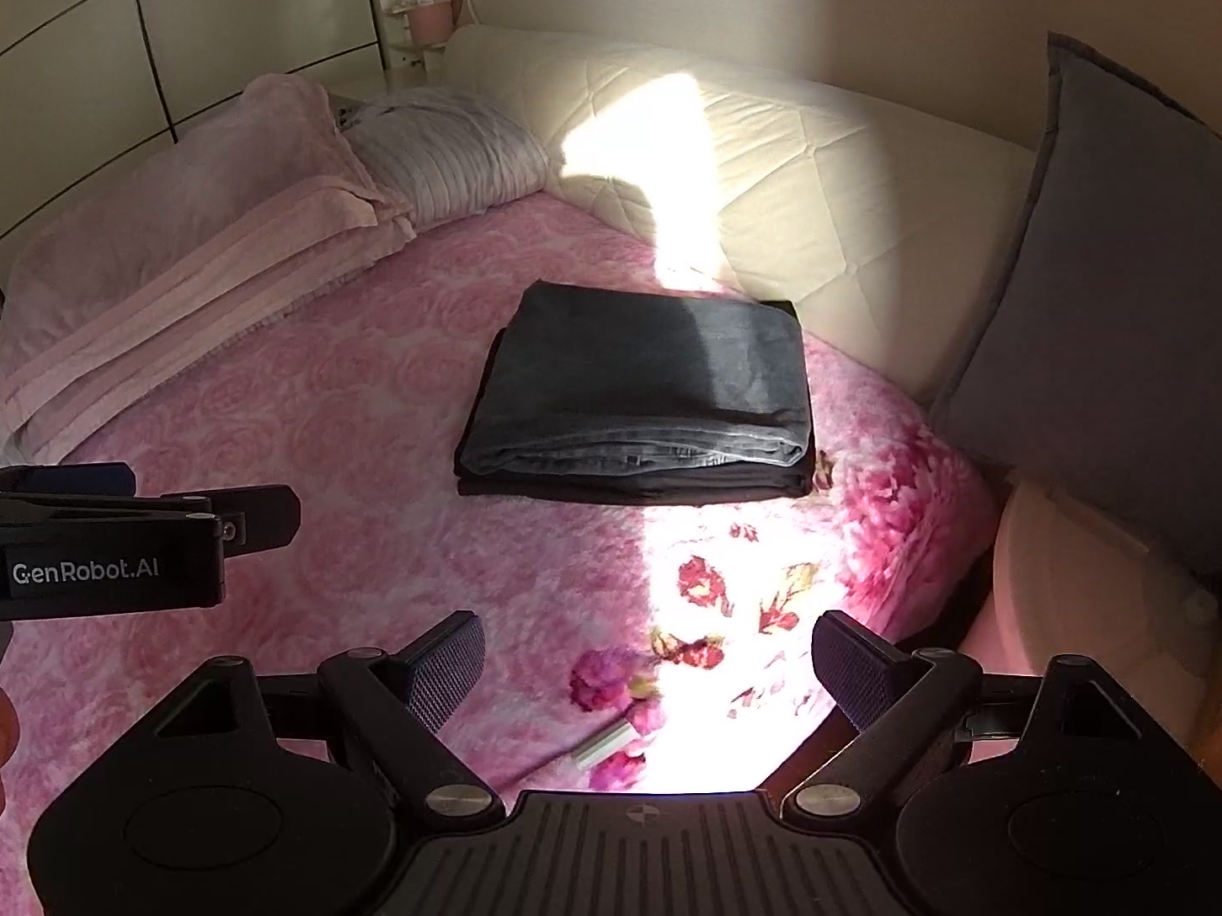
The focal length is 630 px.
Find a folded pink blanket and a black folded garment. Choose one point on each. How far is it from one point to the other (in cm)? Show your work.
Folded pink blanket: at (181, 324), depth: about 76.9 cm
Black folded garment: at (628, 486), depth: about 58.7 cm
Gap across the image: about 72.9 cm
Depth gap = 76.9 - 58.7 = 18.2 cm
Distance = sqrt(gap across the image^2 + depth gap^2) = sqrt(72.9^2 + 18.2^2) = 75.1 cm
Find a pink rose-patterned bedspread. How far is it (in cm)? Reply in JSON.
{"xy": [324, 424], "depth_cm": 73.3}
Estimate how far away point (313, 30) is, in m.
1.60
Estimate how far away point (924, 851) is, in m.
0.04
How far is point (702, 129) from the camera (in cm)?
77.0
